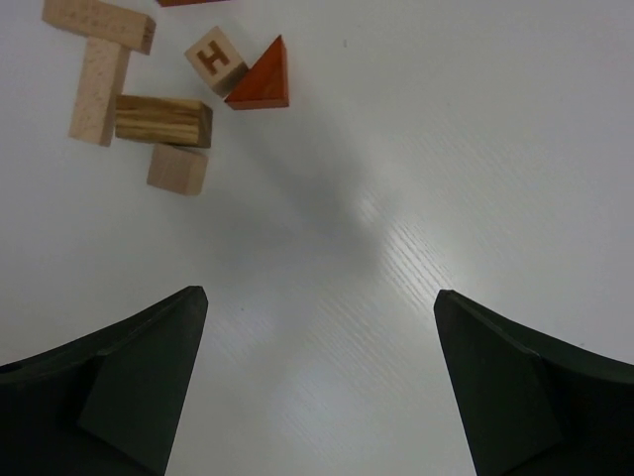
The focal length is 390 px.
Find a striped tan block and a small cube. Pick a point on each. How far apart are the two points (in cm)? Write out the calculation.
Striped tan block: at (163, 119), depth: about 26.7 cm
Small cube: at (178, 167), depth: about 27.2 cm
Gap in the image plane: about 3.3 cm
Depth gap = 27.2 - 26.7 = 0.5 cm
Distance = sqrt(gap in the image plane^2 + depth gap^2) = sqrt(3.3^2 + 0.5^2) = 3.3 cm
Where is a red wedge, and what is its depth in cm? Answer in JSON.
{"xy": [263, 79], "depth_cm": 26.2}
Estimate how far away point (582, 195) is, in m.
0.292
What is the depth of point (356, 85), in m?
0.288
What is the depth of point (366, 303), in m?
0.308
